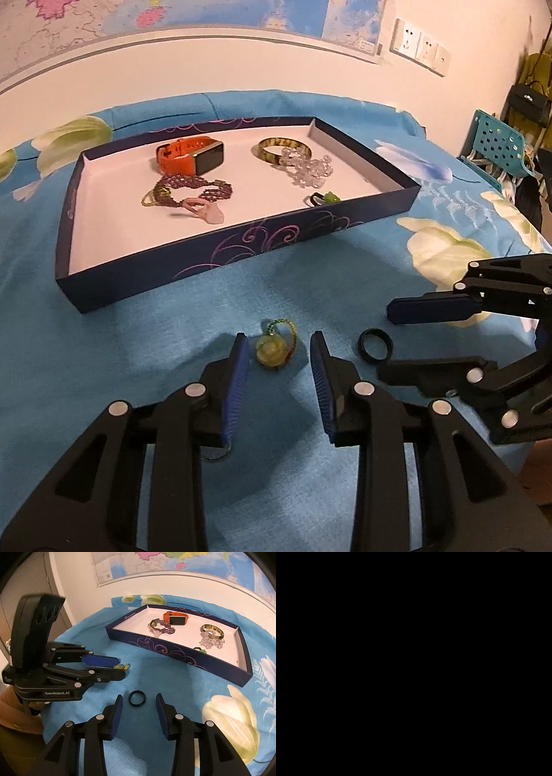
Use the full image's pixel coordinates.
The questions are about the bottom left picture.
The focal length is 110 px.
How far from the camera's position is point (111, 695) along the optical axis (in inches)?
5.57

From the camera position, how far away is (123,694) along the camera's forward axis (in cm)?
14.0

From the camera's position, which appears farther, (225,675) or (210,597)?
(210,597)

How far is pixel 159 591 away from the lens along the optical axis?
0.338 meters

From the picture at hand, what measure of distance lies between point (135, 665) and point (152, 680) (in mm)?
41

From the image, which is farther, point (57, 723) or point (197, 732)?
point (57, 723)

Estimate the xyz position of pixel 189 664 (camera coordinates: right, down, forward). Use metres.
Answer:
(0.080, -0.011, 0.152)

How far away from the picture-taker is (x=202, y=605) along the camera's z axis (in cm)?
26.3

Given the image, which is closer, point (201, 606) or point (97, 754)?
point (97, 754)

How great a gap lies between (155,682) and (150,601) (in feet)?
1.270

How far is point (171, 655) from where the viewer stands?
16.7 centimetres

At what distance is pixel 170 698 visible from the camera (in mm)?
126

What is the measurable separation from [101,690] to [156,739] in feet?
0.339

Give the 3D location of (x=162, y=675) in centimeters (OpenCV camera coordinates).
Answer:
(3.4, 0.7, 15.0)

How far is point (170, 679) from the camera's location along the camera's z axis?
5.63 inches

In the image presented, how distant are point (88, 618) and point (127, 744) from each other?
48.8 cm

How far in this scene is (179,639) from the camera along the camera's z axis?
7.75 inches
